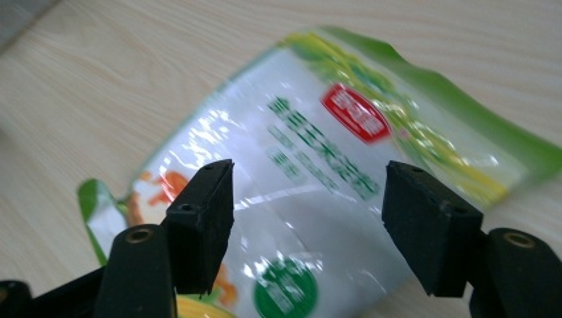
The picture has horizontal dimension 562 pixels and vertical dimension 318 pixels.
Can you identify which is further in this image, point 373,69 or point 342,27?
point 342,27

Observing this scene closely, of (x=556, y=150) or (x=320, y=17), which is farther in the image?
(x=320, y=17)

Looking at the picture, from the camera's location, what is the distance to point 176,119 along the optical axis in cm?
20.6

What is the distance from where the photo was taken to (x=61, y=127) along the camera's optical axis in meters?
0.230

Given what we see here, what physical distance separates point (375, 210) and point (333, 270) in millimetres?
33

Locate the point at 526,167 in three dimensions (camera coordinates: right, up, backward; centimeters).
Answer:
(11.7, -0.4, -13.6)

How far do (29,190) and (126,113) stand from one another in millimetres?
89

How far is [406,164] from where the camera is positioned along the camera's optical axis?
94 mm

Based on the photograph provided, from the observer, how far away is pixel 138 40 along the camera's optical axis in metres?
0.250

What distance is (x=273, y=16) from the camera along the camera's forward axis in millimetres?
224

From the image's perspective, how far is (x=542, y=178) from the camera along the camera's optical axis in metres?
0.137

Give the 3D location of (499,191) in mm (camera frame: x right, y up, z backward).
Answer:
(103, -15, -134)

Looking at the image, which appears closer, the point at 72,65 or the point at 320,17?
the point at 320,17

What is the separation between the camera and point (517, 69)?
16.5 cm

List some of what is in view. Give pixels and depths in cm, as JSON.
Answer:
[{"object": "packet", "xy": [318, 179], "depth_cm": 13.6}]

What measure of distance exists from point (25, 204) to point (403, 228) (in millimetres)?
253

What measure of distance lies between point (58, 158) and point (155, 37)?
0.406ft

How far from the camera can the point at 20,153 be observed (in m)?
0.229
